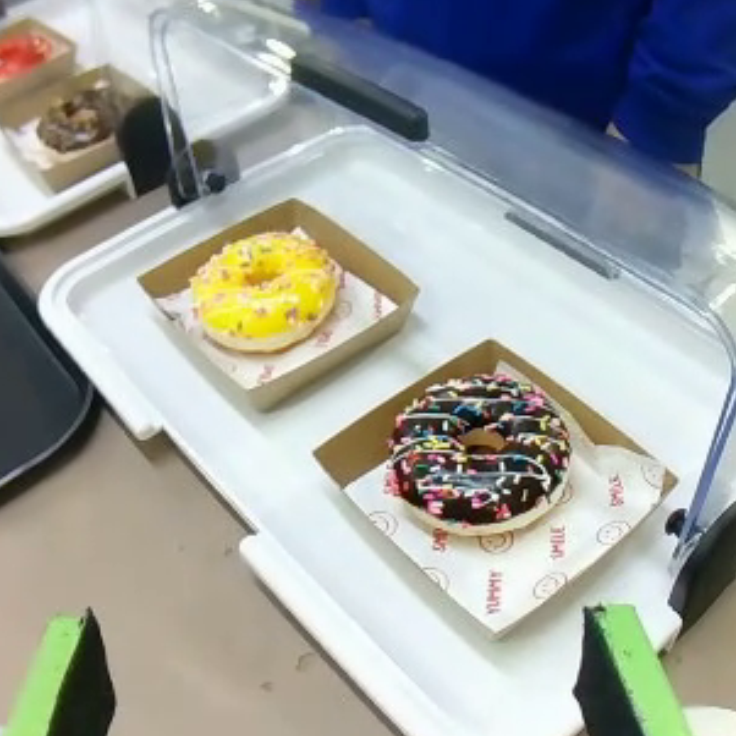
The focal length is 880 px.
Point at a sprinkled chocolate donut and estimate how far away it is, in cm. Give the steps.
Pixel: (482, 448)
Edge pixels: (390, 454), (568, 454)
Apparent size = 568 - 390 = 178 px
True size ≈ 9.0 cm
Depth = focal length · true size / apparent size = 880 · 9.0 / 178 = 44.5 cm
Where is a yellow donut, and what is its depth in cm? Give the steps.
Pixel: (265, 294)
Edge pixels: (191, 292), (336, 292)
Apparent size = 336 - 191 = 145 px
True size ≈ 9.4 cm
Depth = focal length · true size / apparent size = 880 · 9.4 / 145 = 57.0 cm
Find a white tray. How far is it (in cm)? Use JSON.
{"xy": [482, 705], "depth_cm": 38.2}
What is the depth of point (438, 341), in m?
0.550
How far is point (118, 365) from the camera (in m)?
0.520
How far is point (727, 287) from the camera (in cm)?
31.5
